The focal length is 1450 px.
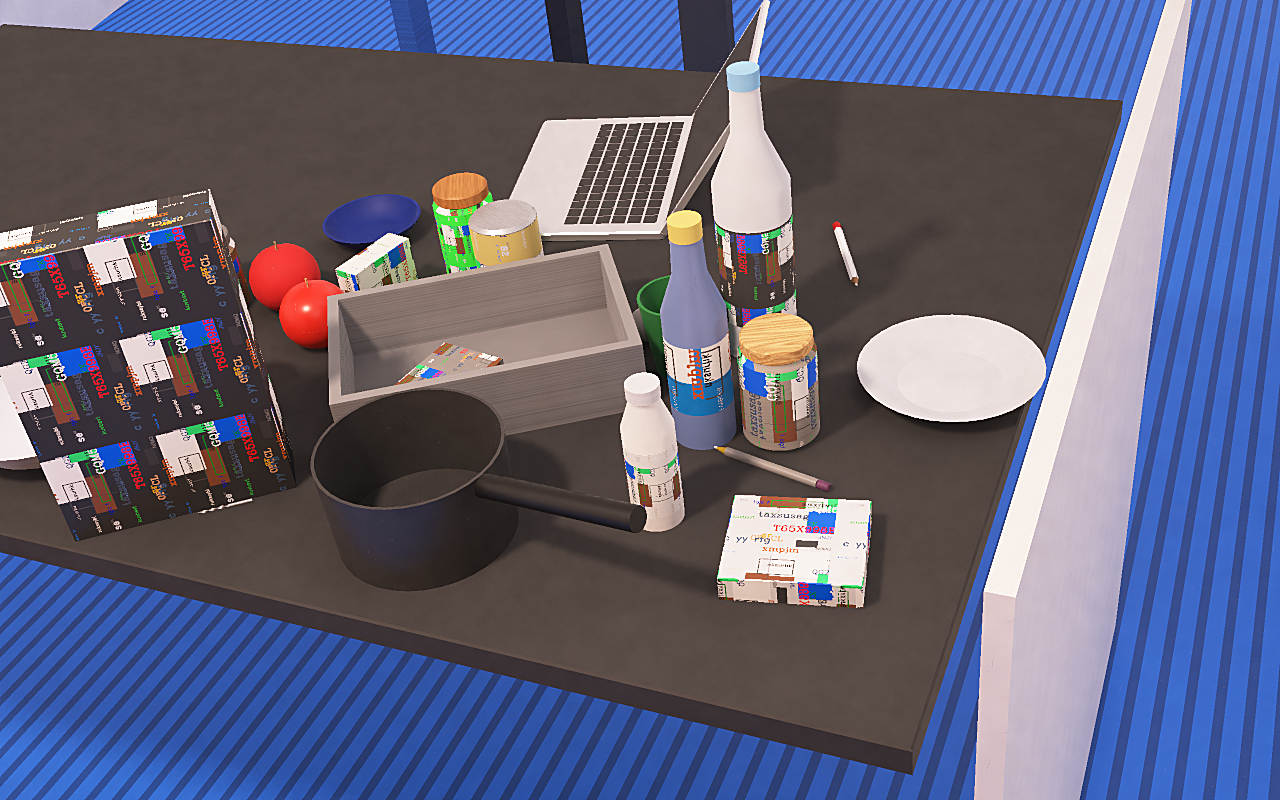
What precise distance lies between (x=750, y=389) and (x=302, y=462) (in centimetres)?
44.7

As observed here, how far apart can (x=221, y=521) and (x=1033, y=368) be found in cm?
78.0

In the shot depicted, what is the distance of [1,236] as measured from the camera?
1226mm

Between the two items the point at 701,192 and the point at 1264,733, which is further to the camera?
the point at 1264,733

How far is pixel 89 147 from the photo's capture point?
2072mm

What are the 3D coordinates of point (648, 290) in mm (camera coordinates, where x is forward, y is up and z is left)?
(1451, 110, -9)

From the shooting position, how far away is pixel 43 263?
3.917 feet

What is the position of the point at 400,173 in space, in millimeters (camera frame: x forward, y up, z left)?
(1899, 297, 314)

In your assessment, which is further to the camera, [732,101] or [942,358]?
[942,358]

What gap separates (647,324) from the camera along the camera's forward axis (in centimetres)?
142.5

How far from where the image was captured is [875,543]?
48.62 inches

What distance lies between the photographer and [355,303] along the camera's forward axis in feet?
4.97

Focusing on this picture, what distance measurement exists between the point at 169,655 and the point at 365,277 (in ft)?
4.16

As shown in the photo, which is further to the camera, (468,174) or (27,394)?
(468,174)

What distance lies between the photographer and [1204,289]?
10.276 ft

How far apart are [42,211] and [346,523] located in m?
0.96

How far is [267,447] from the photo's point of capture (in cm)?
134.9
